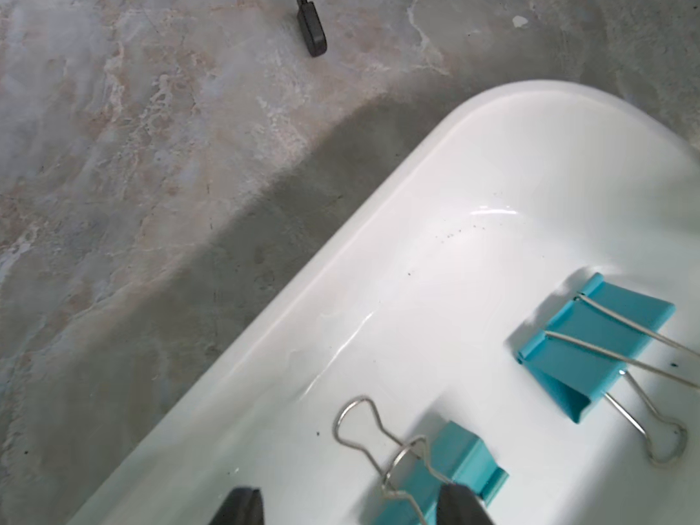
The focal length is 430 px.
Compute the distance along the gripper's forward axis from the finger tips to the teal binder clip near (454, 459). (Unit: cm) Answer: 4.8
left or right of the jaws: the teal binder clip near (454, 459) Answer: right
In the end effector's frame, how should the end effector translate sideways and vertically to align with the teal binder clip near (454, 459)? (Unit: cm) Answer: right 3.8, then down 4.3
